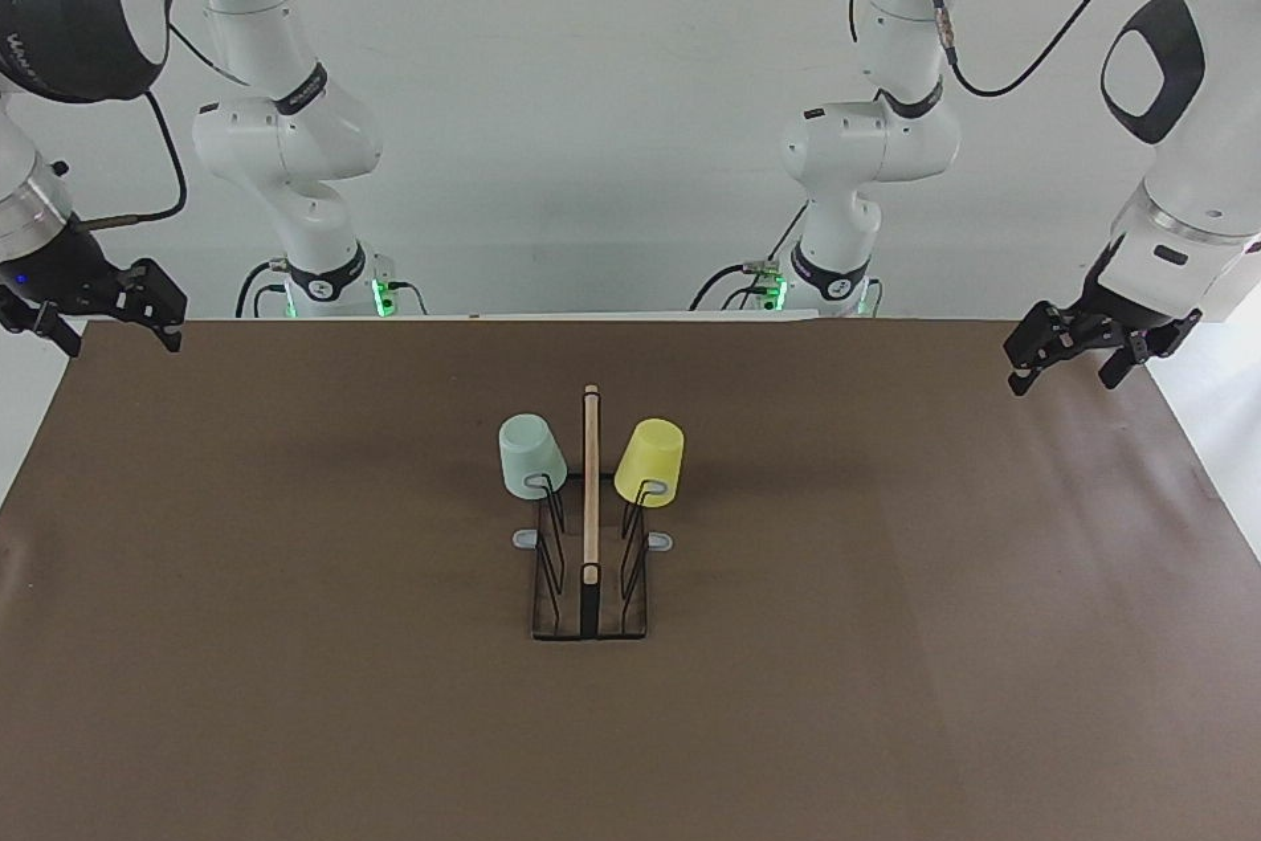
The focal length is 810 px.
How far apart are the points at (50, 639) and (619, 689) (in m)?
0.651
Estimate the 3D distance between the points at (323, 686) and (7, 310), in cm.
47.6
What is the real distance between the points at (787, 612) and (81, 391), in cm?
100.9
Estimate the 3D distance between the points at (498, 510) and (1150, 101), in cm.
76.0
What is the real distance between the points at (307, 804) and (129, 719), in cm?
22.7
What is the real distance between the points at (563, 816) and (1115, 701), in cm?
63.2
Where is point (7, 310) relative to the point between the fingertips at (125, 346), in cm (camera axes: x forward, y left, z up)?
-7.3, 5.7, 1.8
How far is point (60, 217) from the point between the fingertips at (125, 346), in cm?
17.9
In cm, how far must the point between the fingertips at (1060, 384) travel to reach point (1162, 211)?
22.0
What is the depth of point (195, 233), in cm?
183.6
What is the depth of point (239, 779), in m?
0.845
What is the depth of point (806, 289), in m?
1.340
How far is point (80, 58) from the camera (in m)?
0.518
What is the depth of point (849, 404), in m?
1.154
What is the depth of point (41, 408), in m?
1.123
